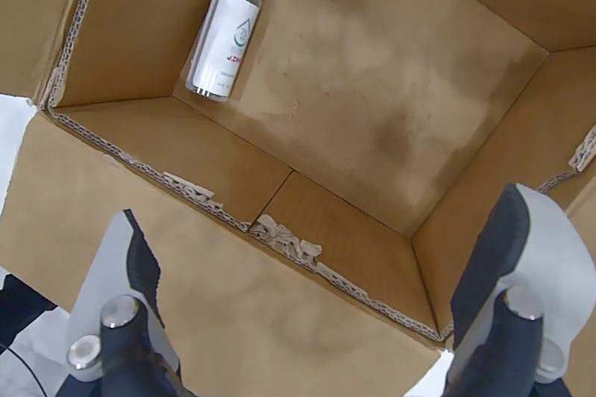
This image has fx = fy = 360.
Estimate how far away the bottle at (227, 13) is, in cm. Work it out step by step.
Physical span ≈ 4.0 cm
Edges: (208, 7), (254, 23)
Apparent span = sqrt((254 - 208)^2 + (23 - 7)^2) = 49 px
Distance from the camera = focal length * physical span / apparent span = 360 * 4.0 / 49 = 29.4 cm
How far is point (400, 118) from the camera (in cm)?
34.6
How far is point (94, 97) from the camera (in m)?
0.253
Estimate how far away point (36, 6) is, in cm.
18.8
